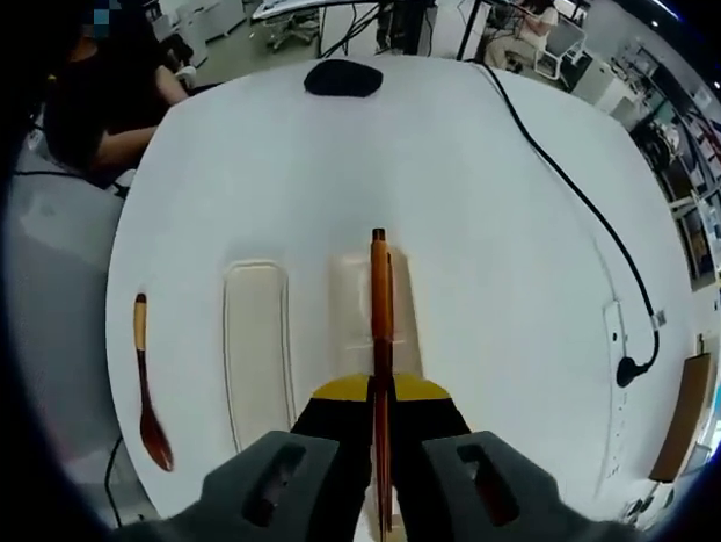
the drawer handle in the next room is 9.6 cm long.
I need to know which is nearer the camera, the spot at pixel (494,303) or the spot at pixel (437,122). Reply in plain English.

The spot at pixel (494,303), I think.

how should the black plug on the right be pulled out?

grip the plug, not the cable

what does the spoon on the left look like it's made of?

it looks like it's made of wood.

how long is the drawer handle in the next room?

it's 9.6 cm long.

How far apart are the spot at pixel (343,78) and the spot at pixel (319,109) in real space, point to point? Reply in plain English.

Just about 5.6 cm.

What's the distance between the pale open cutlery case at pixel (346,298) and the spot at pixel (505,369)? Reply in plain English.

Approximately 13.7 cm.

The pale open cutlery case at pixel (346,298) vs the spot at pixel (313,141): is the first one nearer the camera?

Yep.

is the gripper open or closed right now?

it's closed on something long and thin.

